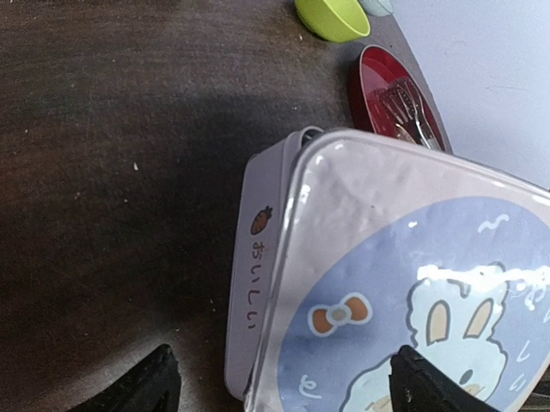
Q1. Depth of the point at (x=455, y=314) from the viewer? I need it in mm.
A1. about 101 mm

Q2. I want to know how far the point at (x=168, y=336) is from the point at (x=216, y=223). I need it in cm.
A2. about 7.8 cm

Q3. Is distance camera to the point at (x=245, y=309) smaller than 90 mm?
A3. no

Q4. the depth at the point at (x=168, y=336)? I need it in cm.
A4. about 14.8 cm

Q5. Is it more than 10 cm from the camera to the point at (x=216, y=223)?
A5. yes

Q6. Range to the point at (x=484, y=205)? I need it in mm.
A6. about 95 mm

